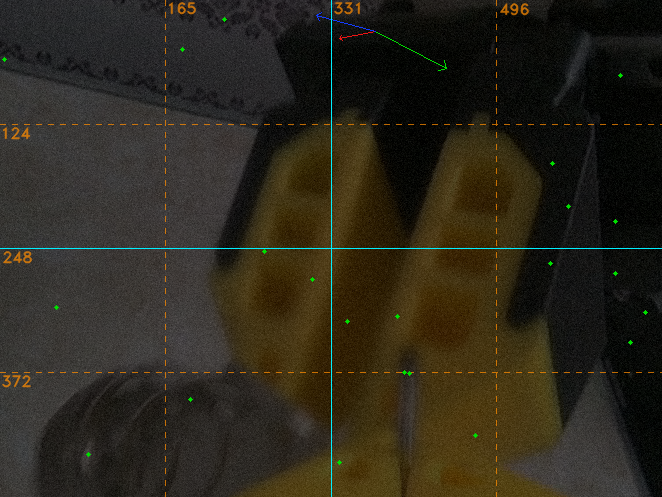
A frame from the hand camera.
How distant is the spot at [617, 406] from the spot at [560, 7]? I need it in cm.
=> About 40.9 centimetres.
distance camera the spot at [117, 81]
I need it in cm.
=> About 68.1 centimetres.
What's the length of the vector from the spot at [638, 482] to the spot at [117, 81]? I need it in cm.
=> About 56.5 centimetres.
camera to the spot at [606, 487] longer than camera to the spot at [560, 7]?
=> Yes.
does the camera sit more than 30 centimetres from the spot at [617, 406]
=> Yes.
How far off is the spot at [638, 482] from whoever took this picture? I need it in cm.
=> About 43.0 centimetres.
